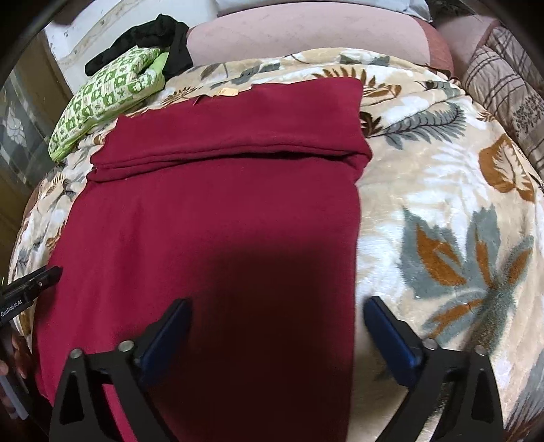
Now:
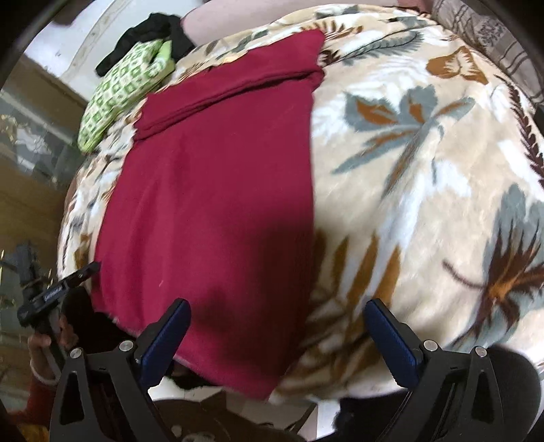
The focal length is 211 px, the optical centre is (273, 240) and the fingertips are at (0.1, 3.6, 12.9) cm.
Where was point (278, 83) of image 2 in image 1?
[300, 158]
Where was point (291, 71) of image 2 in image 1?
[322, 146]
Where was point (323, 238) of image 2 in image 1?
out of view
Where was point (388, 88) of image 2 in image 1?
[452, 207]
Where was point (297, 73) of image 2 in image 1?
[332, 150]
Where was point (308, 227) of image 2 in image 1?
out of view
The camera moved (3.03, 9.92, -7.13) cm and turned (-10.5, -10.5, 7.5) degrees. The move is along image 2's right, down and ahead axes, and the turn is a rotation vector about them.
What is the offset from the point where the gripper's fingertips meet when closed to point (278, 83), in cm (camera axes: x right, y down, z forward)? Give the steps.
In image 1: (300, 158)
Lens distortion: large, but it has little effect on this depth
With the camera's turn undone = (300, 158) rotated by (10.5, 10.5, -7.5) degrees = (330, 99)
Disparity in x = 330 - 278 = 52 px
Pixels from centre = 330 - 273 = 57 px
Depth = (focal length * move right - pixels from centre * move ahead) / disparity = (211 * 3.03 - 57 * (-7.13)) / 52 = (639.33 - (-406.41)) / 52 = 1045.74 / 52 = 20.1 cm
Right of the camera ~ 0.7 cm
Down from the camera ~ -18.9 cm
Offset = (right, down, depth) - fingertips = (0.7, -18.9, 20.1) - (0.1, 3.6, 12.9) = (0.6, -22.5, 7.2) cm
Between the fingers? no
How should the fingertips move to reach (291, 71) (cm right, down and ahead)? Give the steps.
In image 1: (322, 146)
Lens distortion: large, but it has little effect on this depth
With the camera's turn undone = (322, 146) rotated by (10.5, 10.5, -7.5) degrees = (355, 77)
Disparity in x = 355 - 291 = 64 px
Pixels from centre = 355 - 273 = 82 px
Depth = (focal length * move right - pixels from centre * move ahead) / disparity = (211 * 3.03 - 82 * (-7.13)) / 64 = (639.33 - (-584.66)) / 64 = 1223.99 / 64 = 19.1 cm
Right of the camera ~ 2.2 cm
Down from the camera ~ -20.2 cm
Offset = (right, down, depth) - fingertips = (2.2, -20.2, 19.1) - (0.1, 3.6, 12.9) = (2.1, -23.8, 6.2) cm
Between the fingers? no
